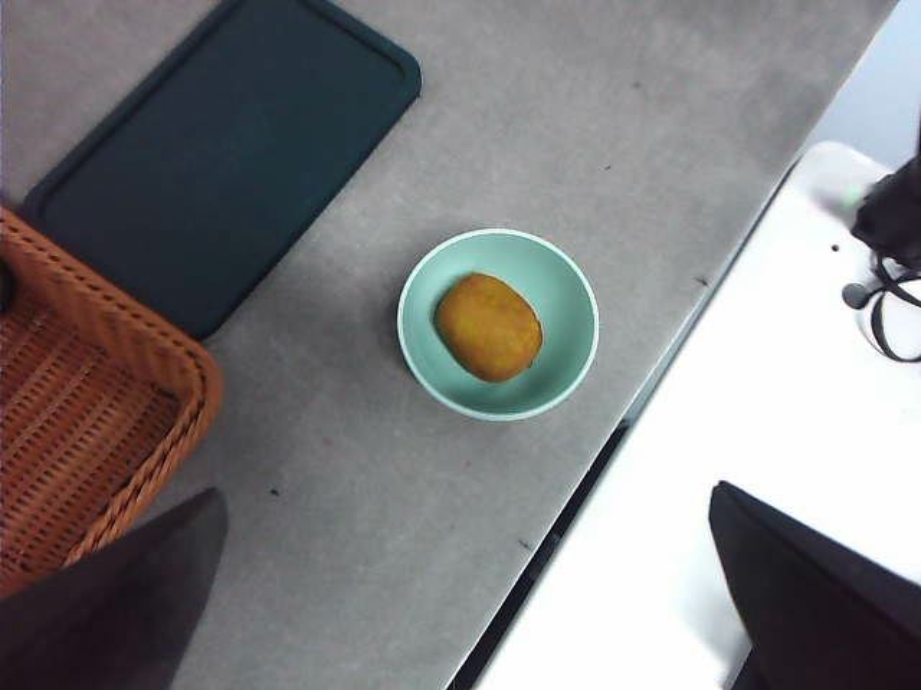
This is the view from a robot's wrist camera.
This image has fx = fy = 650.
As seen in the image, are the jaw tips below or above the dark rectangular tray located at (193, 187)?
below
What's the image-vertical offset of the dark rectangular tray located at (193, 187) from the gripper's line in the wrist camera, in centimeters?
1.5 cm up
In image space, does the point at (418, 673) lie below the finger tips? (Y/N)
Y
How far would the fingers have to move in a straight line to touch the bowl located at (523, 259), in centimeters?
roughly 30.7 cm
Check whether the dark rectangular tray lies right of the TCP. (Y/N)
N
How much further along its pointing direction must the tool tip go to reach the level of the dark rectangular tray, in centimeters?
roughly 36.2 cm
